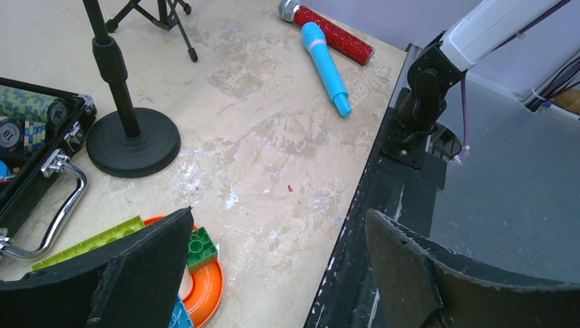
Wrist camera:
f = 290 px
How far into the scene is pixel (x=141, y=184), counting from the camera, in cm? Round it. approximately 35 cm
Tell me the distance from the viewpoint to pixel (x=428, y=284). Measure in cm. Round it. approximately 8 cm
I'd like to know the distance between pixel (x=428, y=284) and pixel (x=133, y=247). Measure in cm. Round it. approximately 9 cm
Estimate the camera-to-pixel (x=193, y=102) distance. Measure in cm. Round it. approximately 45 cm
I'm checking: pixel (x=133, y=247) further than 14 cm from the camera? no
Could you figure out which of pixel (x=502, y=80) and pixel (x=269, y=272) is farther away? pixel (x=502, y=80)
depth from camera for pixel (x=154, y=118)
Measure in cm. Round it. approximately 40 cm
